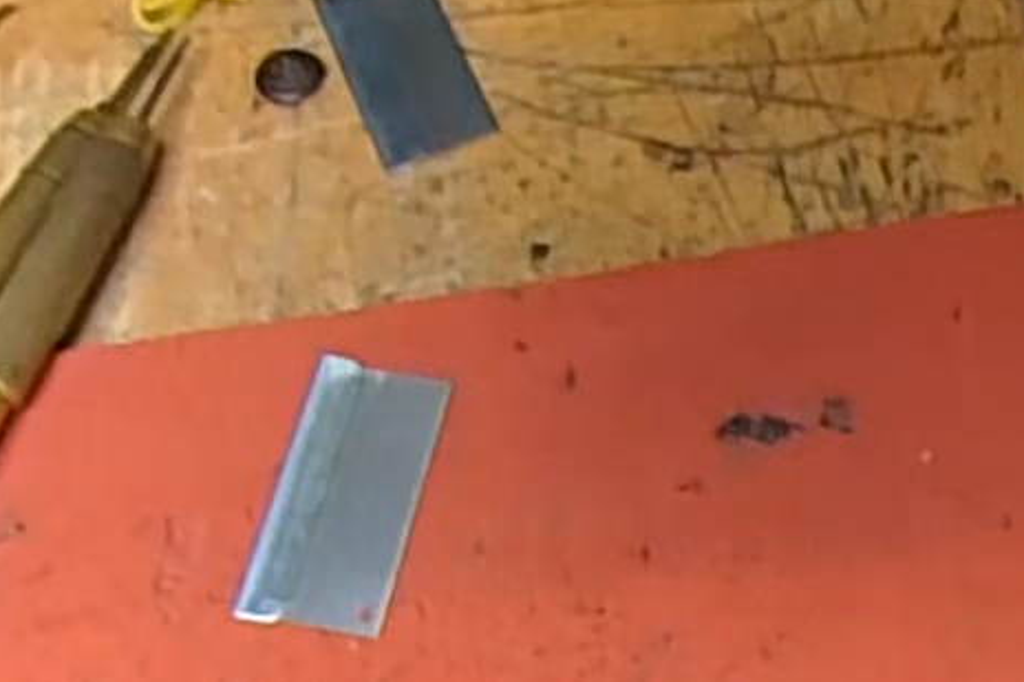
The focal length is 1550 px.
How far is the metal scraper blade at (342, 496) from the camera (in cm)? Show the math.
Edges: (381, 370), (304, 627)
Real span ≈ 3.5 cm
Span in the image = sqrt((381 - 304)^2 + (627 - 370)^2) = 268 px
Distance = focal length * real span / span in the image = 1550 * 3.5 / 268 = 20.2 cm
